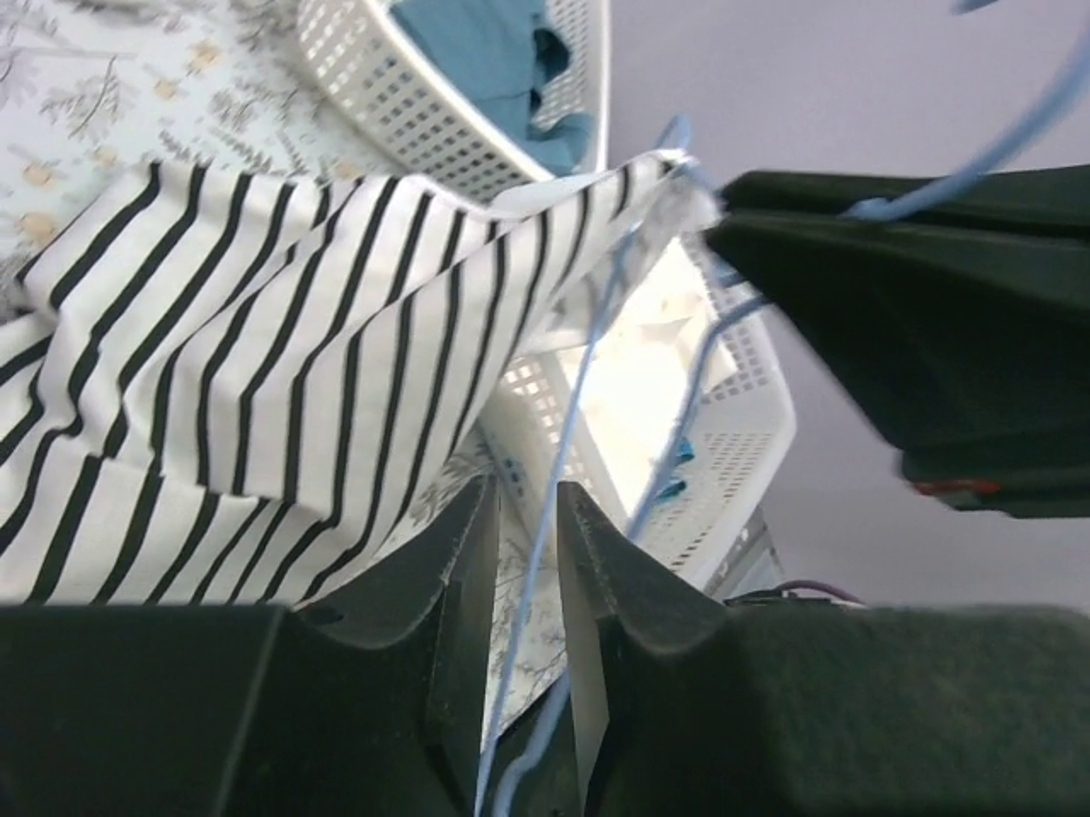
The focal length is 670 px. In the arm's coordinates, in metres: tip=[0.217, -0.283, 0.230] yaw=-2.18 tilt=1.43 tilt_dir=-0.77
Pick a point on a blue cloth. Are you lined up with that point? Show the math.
Blue cloth: pixel (498, 50)
Where the gripper would land if it went straight down: (188, 591)
Error right in the picture ≈ 0.110 m
Error up in the picture ≈ 0.403 m
Picture right, in the arm's axes = (cos(yaw), sin(yaw)) = (cos(-2.18), sin(-2.18)) = (-0.572, -0.820)
Picture up, in the arm's axes = (-sin(yaw), cos(yaw)) = (0.820, -0.572)
Move = error right × picture right + error up × picture up = 0.110 × (-0.572, -0.820) + 0.403 × (0.820, -0.572) = (0.268, -0.321) m
Goal = tip + move = (0.217, -0.283) + (0.268, -0.321) = (0.485, -0.604) m
Distance to move = √(0.268² + (-0.321)²) = 0.418 m
Lined up (within 0.02 m)? 0.418 ≥ 0.02, so no
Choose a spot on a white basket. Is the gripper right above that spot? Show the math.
White basket: pixel (361, 58)
Where the gripper would land if it went straight down: (188, 591)
Error right in the picture ≈ 0.016 m
Error up in the picture ≈ 0.301 m
Picture right, in the arm's axes = (cos(yaw), sin(yaw)) = (cos(-2.18), sin(-2.18)) = (-0.572, -0.820)
Picture up, in the arm's axes = (-sin(yaw), cos(yaw)) = (0.820, -0.572)
Move = error right × picture right + error up × picture up = 0.016 × (-0.572, -0.820) + 0.301 × (0.820, -0.572) = (0.238, -0.185) m
Goal = tip + move = (0.217, -0.283) + (0.238, -0.185) = (0.455, -0.468) m
Distance to move = √(0.238² + (-0.185)²) = 0.301 m
Lined up (within 0.02 m)? 0.301 ≥ 0.02, so no
